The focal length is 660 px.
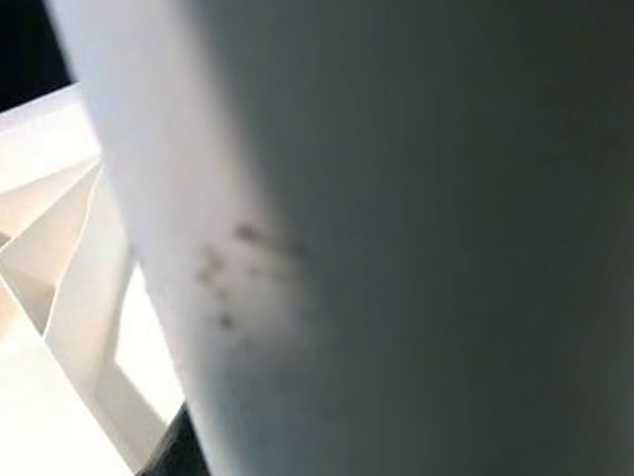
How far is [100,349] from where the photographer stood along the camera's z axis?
0.781 ft

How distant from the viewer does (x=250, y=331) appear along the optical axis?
0.062 meters

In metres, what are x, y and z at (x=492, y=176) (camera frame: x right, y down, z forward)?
(0.015, -0.005, 0.053)

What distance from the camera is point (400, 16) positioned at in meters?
0.052

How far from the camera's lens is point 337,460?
2.41 inches

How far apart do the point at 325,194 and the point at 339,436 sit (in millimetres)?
23

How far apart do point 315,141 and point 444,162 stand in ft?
0.036

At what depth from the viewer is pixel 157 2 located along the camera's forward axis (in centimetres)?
5.8

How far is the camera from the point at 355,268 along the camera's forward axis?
0.056m

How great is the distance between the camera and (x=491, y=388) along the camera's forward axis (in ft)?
0.187

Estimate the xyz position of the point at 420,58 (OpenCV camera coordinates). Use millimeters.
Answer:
(8, -14, 52)

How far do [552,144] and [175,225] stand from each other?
3.6 centimetres

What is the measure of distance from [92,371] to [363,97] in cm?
20.3

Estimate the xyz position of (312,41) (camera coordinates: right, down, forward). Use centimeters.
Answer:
(0.0, -1.6, 5.3)

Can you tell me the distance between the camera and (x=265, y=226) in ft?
0.191

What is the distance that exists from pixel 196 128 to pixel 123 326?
0.651 ft

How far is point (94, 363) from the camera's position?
0.233 m

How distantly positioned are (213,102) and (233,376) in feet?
0.086
